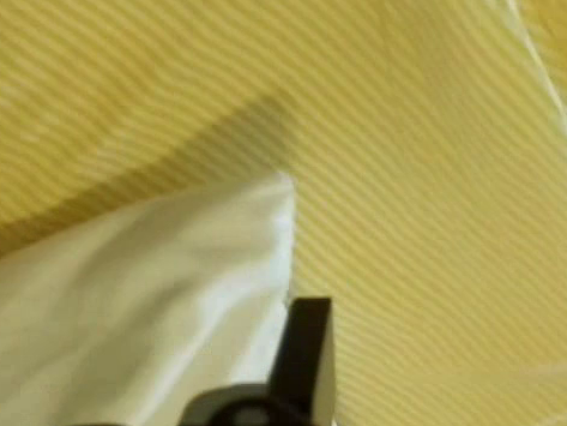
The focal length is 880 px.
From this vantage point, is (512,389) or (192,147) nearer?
(192,147)

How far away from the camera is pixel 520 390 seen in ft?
2.116

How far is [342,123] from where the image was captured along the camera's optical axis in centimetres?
50.9

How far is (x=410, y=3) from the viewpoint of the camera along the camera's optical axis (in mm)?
457

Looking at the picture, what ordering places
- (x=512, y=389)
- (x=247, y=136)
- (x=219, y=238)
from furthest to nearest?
1. (x=512, y=389)
2. (x=247, y=136)
3. (x=219, y=238)

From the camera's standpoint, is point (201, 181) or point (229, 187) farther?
point (201, 181)

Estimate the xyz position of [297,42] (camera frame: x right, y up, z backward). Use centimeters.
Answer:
(0.9, 9.2, -47.9)

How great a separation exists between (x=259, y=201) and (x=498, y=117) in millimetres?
146

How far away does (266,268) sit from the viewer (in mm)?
443

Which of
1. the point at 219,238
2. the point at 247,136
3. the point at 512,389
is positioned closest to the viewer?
the point at 219,238

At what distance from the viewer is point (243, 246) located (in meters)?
0.434

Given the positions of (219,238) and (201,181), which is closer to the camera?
(219,238)

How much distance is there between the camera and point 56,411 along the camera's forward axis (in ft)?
1.453

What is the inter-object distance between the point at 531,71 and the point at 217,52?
0.548 ft

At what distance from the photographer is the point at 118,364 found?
0.441m

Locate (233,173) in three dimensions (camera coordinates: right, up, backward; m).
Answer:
(-0.028, 0.023, -0.519)

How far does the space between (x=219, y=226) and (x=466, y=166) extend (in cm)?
16.7

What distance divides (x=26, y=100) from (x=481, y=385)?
0.369 m

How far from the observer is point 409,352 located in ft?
2.006

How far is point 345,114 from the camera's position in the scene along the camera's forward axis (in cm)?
50.7

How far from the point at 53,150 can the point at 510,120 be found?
0.249 m

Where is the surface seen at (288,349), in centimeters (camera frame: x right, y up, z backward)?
(0.1, -2.1, -13.6)

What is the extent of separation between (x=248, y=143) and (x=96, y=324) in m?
0.131
